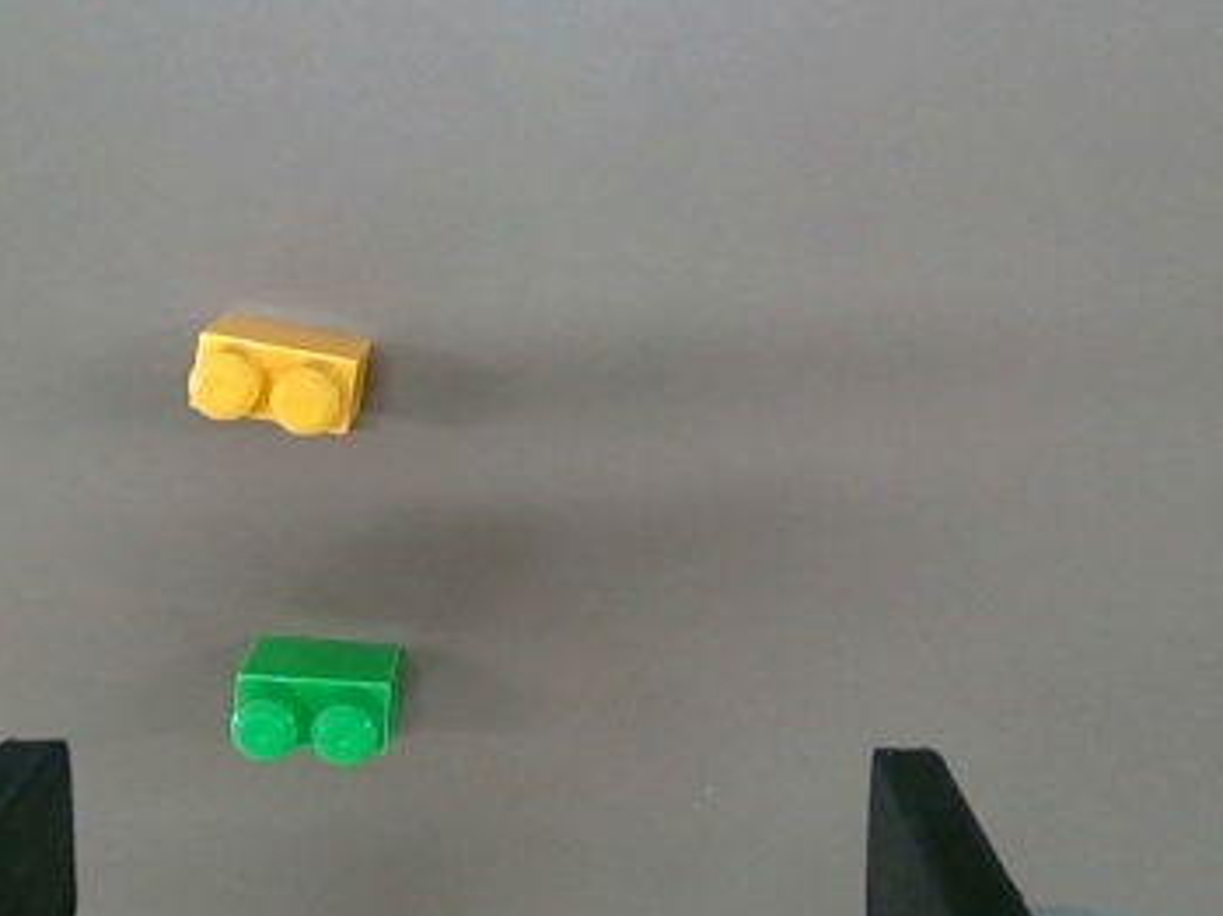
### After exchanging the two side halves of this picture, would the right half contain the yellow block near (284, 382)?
yes

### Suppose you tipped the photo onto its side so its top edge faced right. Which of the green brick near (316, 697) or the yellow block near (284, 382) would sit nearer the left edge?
the green brick

